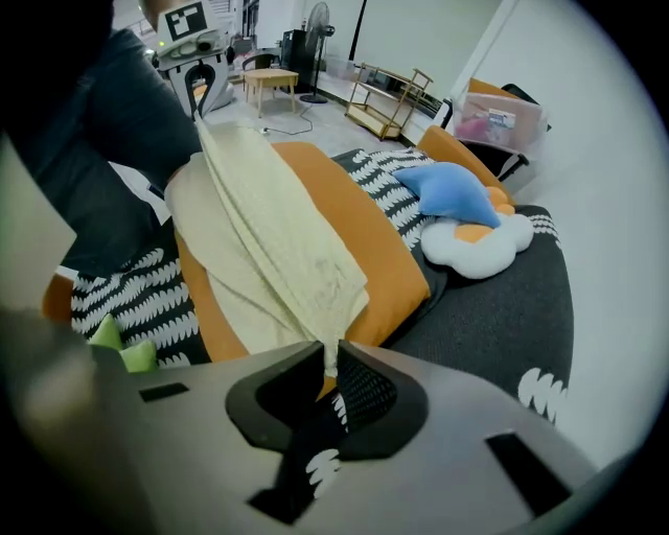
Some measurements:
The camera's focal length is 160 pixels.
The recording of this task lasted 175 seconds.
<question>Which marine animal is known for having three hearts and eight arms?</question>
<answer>The octopus</answer>
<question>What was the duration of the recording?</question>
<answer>The recording lasted 175 seconds.</answer>
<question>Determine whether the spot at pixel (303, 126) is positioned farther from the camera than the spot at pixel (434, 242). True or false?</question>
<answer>True.</answer>
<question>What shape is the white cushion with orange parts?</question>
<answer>The white cushion is shaped like a cloud.</answer>
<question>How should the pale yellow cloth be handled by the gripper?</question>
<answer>The cloth should be gripped firmly by its edge and moved slowly so that it does not slip or snag.</answer>
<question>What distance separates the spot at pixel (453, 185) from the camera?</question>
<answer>34.8 centimetres.</answer>
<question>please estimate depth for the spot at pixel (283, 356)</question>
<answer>7.8 centimetres.</answer>
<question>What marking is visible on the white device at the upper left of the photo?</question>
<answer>The device bears a black-and-white square marker made up of blocky shapes.</answer>
